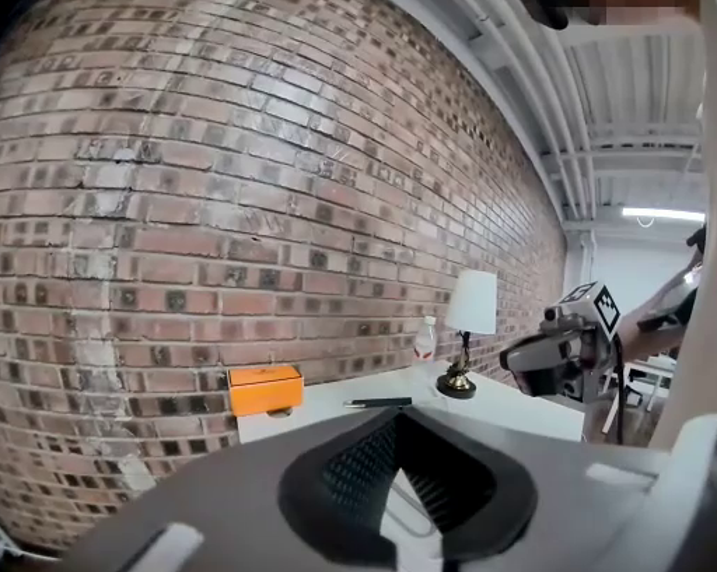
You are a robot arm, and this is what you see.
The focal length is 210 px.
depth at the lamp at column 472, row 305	52cm.
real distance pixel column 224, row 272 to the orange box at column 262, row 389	26cm.
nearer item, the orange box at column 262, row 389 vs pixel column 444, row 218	The orange box at column 262, row 389.
